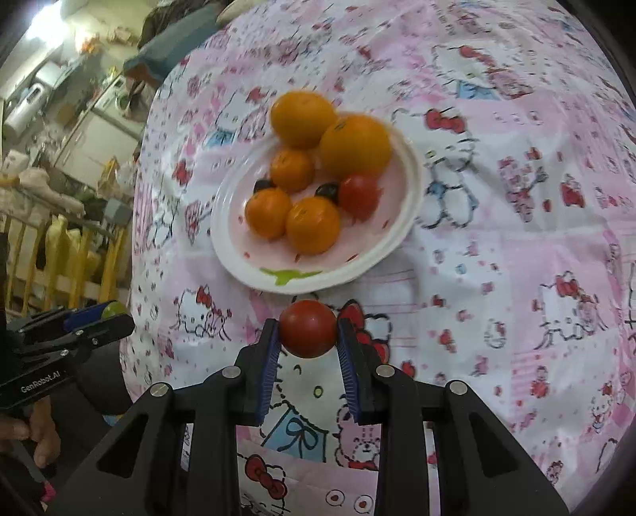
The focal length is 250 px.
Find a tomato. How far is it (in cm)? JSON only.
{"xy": [308, 326], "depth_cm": 11.6}
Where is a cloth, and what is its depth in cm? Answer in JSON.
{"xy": [507, 289], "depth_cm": 12.4}
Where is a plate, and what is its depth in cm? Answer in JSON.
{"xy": [268, 266], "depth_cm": 20.3}
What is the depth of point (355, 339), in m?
0.096
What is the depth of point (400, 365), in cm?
14.6
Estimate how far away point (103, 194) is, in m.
1.465
